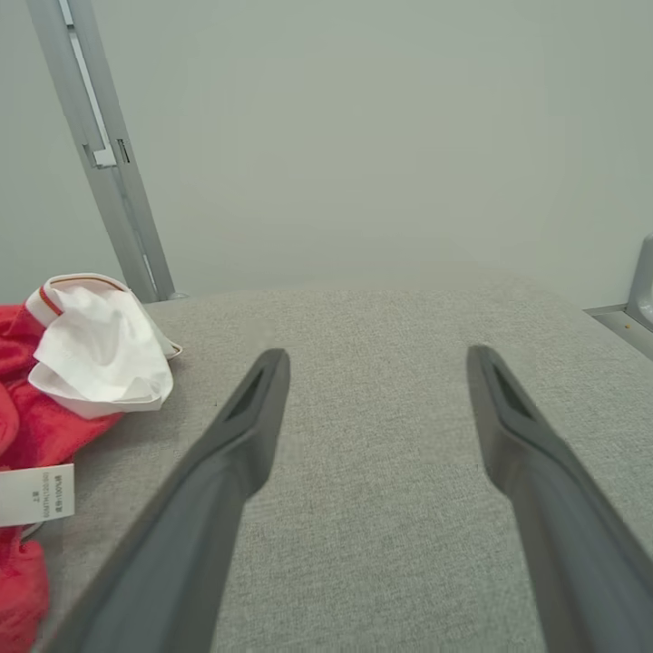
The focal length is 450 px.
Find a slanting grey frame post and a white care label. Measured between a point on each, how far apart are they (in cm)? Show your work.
Slanting grey frame post: at (113, 180), depth ≈ 69.5 cm
White care label: at (33, 492), depth ≈ 19.8 cm
Offset across the image ≈ 38.9 cm
Depth offset = 69.5 - 19.8 = 49.7 cm
Distance = sqrt(offset across the image^2 + depth offset^2) = sqrt(38.9^2 + 49.7^2) = 63.1 cm
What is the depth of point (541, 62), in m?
0.721
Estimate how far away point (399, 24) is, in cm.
66.1
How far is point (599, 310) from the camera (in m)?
1.009
